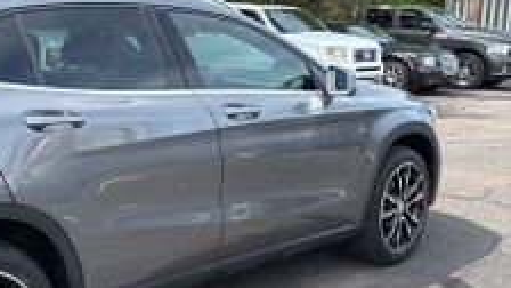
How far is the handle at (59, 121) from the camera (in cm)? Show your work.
Edge pixels: (24, 121), (86, 119)
Physical size ≈ 20.2 cm
Size in the image = √((86 - 24)² + (121 - 119)²) = 62 px
Focal length ≈ 680 px
Distance = focal length · physical size / size in the image = 680 · 20.2 / 62 = 221.5 cm
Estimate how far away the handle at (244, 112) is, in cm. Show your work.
Edge pixels: (224, 111), (260, 112)
Physical size ≈ 15.5 cm
Size in the image = √((260 - 224)² + (112 - 111)²) = 36 px
Distance = focal length · physical size / size in the image = 680 · 15.5 / 36 = 292.8 cm
